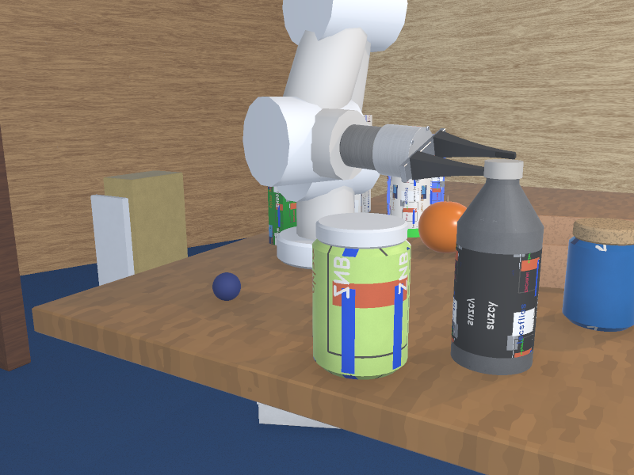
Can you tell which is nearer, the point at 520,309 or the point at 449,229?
the point at 520,309

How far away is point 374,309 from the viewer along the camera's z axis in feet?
1.457

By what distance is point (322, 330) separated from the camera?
46.4 centimetres

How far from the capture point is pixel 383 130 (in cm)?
62.3

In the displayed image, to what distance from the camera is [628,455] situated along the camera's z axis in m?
0.362

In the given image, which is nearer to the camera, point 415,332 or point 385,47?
point 415,332

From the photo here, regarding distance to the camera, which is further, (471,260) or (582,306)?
(582,306)

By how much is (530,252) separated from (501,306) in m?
0.049

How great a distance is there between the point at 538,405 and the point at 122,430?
1879 mm

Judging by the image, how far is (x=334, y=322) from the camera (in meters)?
0.454

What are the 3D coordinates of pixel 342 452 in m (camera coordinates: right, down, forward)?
(0.084, 0.702, 1.873)

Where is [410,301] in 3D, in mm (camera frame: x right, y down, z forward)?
(106, 72, 646)

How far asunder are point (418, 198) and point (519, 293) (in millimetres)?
494

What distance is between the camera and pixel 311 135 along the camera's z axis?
0.658 meters

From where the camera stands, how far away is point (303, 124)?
0.653 meters

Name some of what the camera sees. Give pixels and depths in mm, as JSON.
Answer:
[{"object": "jar", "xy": [600, 275], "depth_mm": 542}, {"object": "bottle", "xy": [497, 275], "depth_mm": 451}, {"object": "ball", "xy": [227, 286], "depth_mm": 634}]

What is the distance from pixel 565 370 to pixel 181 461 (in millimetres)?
1612

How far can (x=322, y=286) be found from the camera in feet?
1.494
